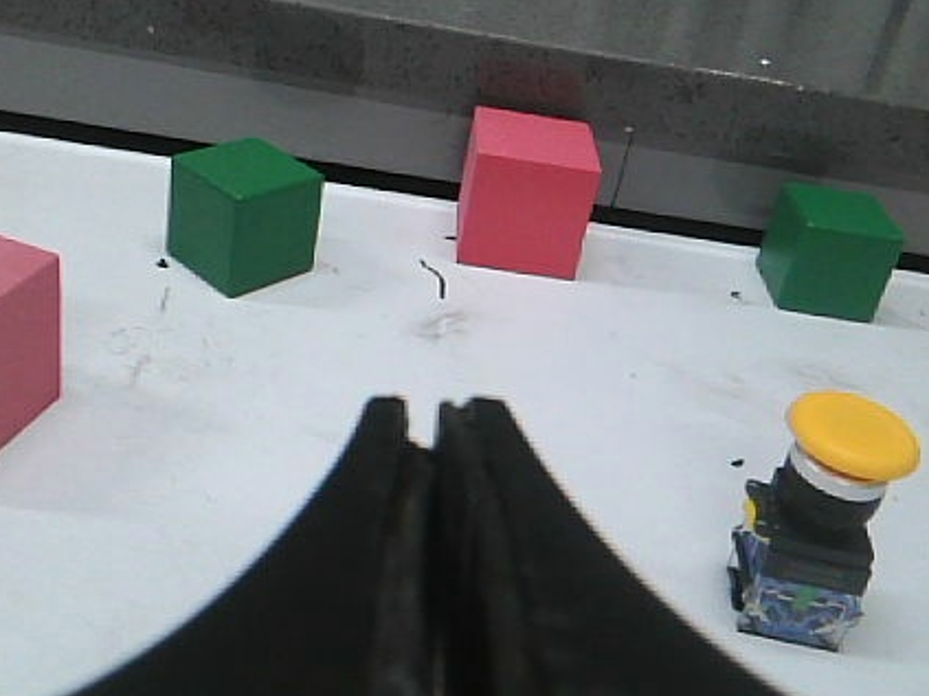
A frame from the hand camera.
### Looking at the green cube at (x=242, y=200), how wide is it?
6.4cm

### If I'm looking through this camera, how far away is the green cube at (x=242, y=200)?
44.3cm

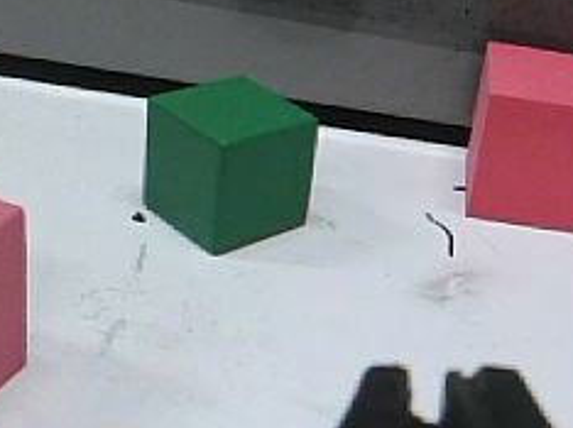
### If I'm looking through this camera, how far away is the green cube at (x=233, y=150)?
44.6cm

